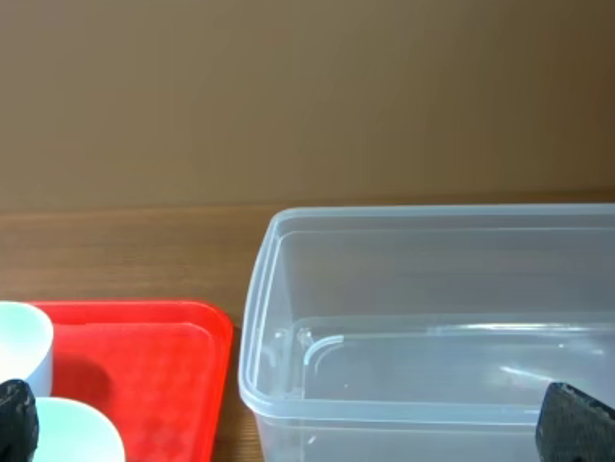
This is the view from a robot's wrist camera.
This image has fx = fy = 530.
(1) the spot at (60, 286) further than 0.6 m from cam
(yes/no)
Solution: No
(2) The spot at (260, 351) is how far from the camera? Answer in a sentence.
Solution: The range from the camera to the spot at (260, 351) is 0.241 m.
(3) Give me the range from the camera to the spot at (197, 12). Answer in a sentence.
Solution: The camera is separated from the spot at (197, 12) by 0.512 m.
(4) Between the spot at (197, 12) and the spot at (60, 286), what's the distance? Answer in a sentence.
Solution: Taking depth into account, the spot at (197, 12) and the spot at (60, 286) are 0.296 m apart.
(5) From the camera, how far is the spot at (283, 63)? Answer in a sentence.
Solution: The depth of the spot at (283, 63) is 0.541 m.
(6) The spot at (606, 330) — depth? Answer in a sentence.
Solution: The distance from the camera to the spot at (606, 330) is 0.397 m.
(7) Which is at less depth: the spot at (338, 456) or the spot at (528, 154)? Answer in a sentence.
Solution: Between the spot at (338, 456) and the spot at (528, 154), the one more in the foreground is the spot at (338, 456).
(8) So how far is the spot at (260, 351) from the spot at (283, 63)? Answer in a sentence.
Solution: The segment joining the spot at (260, 351) and the spot at (283, 63) has a length of 0.378 m.
